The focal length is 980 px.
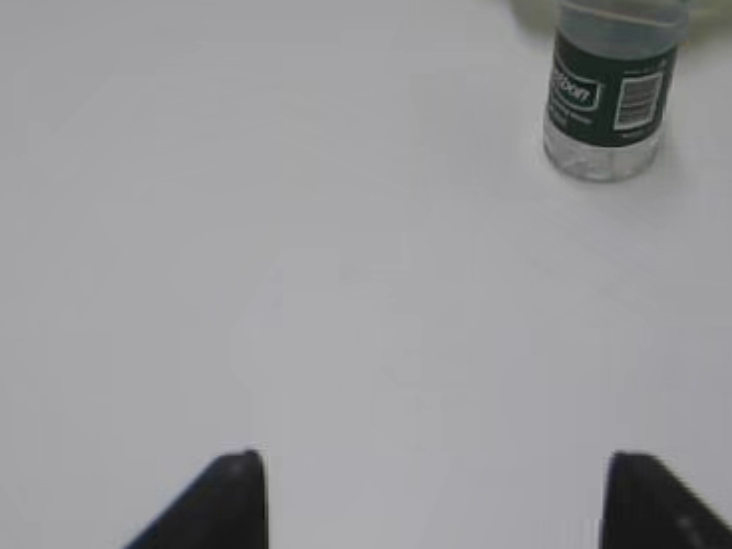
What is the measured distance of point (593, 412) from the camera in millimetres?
400

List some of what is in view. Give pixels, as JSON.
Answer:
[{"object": "water bottle", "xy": [621, 18]}]

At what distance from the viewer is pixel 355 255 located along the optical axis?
462 millimetres

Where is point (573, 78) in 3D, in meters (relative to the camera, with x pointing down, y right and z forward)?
(-0.091, 0.097, 0.451)

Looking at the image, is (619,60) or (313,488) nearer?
(313,488)

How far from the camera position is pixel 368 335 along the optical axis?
430 mm

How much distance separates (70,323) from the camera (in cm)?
44.2

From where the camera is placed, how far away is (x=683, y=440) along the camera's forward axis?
0.39 metres

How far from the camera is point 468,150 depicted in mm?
507

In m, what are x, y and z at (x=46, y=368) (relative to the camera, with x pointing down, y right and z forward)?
(0.040, -0.136, 0.426)

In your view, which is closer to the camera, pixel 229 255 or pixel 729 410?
pixel 729 410

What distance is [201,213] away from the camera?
48.3 centimetres

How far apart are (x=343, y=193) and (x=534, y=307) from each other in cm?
11.5

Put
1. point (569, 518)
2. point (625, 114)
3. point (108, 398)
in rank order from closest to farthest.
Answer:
point (569, 518) → point (108, 398) → point (625, 114)

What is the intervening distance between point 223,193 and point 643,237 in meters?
0.21

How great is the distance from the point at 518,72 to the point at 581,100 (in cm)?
9.9

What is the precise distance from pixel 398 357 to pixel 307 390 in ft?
0.14

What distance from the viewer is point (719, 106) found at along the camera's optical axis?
1.714 ft
